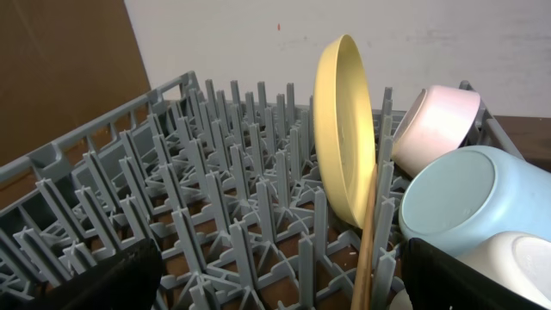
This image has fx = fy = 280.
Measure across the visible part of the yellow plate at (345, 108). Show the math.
True size ≈ 15.7 cm
Opposite edges: (335, 41), (352, 224)
Size in pixels = sqrt((352 - 335)^2 + (224 - 41)^2) = 184 px
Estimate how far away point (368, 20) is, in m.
0.52
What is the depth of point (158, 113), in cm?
48.5
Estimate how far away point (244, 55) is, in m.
0.61
